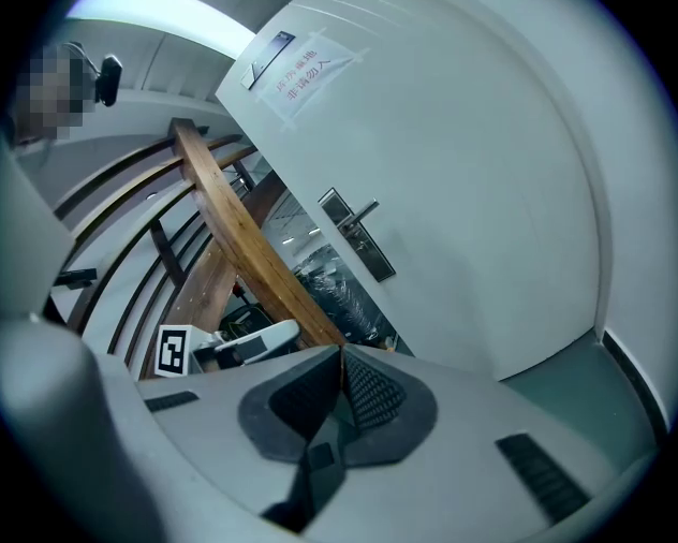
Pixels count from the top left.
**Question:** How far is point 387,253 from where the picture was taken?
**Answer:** 0.498 m.

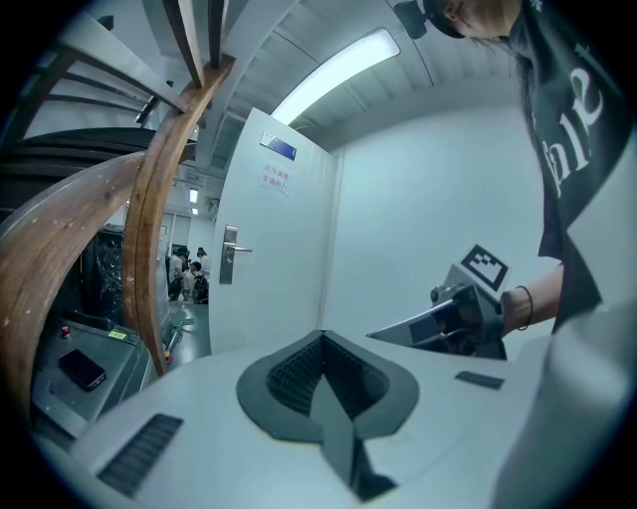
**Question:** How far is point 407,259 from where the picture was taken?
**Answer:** 0.906 m.

